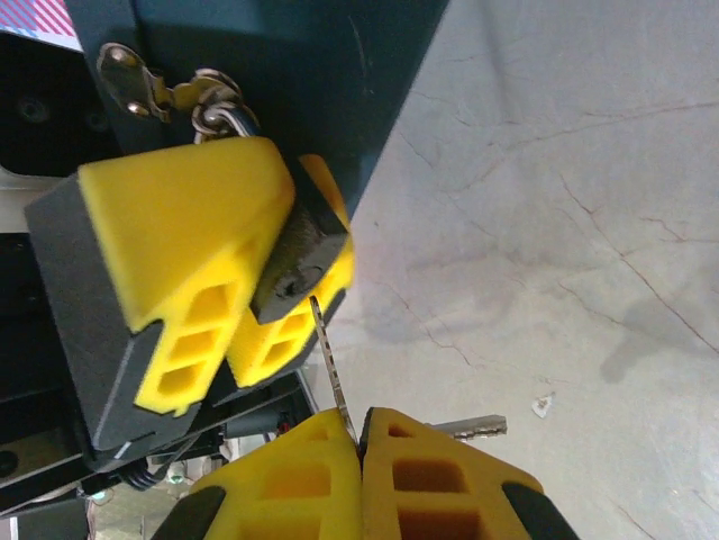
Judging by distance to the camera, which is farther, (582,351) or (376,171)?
(376,171)

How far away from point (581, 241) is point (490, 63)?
0.074 metres

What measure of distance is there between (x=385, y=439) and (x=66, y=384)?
0.284ft

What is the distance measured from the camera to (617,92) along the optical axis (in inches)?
4.34

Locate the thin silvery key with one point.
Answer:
(329,360)

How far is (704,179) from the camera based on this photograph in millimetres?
93

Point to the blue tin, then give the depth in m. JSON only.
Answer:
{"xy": [292, 68], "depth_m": 0.093}

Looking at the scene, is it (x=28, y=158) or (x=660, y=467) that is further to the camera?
(x=28, y=158)

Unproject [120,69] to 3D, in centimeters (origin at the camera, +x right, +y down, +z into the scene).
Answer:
(-5.4, -4.6, 10.0)

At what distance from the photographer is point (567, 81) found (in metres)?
0.124

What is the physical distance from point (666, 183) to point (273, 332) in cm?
9.8

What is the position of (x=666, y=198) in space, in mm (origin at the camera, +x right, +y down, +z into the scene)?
(71, -17, 100)

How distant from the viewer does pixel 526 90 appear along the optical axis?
0.139 meters

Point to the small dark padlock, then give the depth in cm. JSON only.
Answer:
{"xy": [297, 251], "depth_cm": 8.6}

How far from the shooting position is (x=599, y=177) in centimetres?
11.6

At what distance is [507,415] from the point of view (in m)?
0.152

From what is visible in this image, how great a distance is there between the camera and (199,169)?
0.267ft

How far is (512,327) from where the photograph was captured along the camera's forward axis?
148mm

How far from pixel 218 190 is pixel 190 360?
0.123 ft
